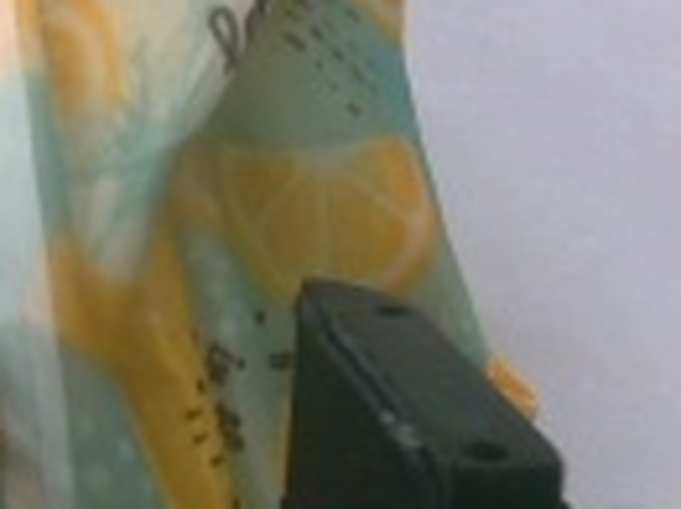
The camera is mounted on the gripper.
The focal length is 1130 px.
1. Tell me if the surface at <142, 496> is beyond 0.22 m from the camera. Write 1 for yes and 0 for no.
0
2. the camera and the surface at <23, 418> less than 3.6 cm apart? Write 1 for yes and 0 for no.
0
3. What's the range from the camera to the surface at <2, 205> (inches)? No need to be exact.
4 in
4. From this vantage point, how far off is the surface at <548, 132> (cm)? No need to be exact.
24 cm
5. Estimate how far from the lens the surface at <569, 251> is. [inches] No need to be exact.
9 in
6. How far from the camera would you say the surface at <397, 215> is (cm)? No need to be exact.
14 cm
